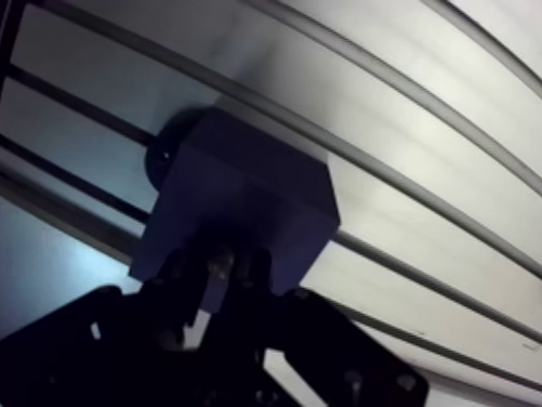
**What's the as-the-crow-flies distance from the spot at x=201, y=187 to the spot at x=9, y=184?
A. 89 millimetres B. 177 millimetres**
B.

**Depth of the spot at x=408, y=96 from the viewer?
A. 366 millimetres B. 219 millimetres**
B.

**how much further back is the spot at x=356, y=180 compared to the spot at x=201, y=187
A. 38 millimetres B. 11 millimetres C. 21 millimetres D. 70 millimetres**
D.

**How far does the spot at x=9, y=184 lie from the point of view of this shot?
A. 165 millimetres B. 380 millimetres C. 109 millimetres D. 251 millimetres**
D.

**Determine whether the spot at x=313, y=178 is positioned at a distance of less than 80 millimetres from the camera.
A. No B. Yes**
A.

**Which object lies further away from the lens, the spot at x=541, y=239 or the spot at x=504, y=335?
A. the spot at x=504, y=335 B. the spot at x=541, y=239**
A.

**Find the real distance, not the image one, between the spot at x=541, y=239 and the spot at x=408, y=96.
A. 316 millimetres B. 69 millimetres C. 148 millimetres D. 32 millimetres**
C.

